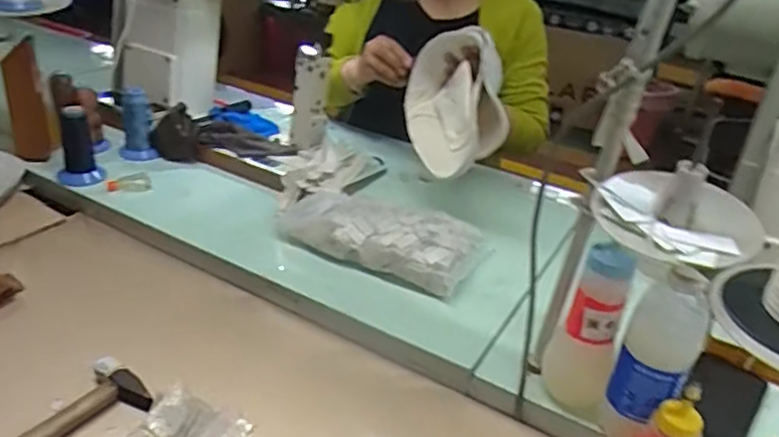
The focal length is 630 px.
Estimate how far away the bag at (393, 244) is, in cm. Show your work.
Opposite edges: (287, 205), (470, 273)
Real size: about 27.1 cm
Size in pixels = sqrt((470 - 287)^2 + (273 - 205)^2) = 195 px
Depth = focal length * real size / size in pixels = 630 * 27.1 / 195 = 87.6 cm
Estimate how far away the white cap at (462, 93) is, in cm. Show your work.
Opposite edges: (456, 29), (456, 177)
Real size: about 22.4 cm
Size in pixels = 177 - 29 = 148 px
Depth = focal length * real size / size in pixels = 630 * 22.4 / 148 = 95.4 cm
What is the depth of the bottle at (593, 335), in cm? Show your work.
Opposite edges: (613, 241), (564, 405)
Real size: about 16.9 cm
Size in pixels = sqrt((613 - 564)^2 + (405 - 241)^2) = 171 px
Depth = focal length * real size / size in pixels = 630 * 16.9 / 171 = 62.3 cm
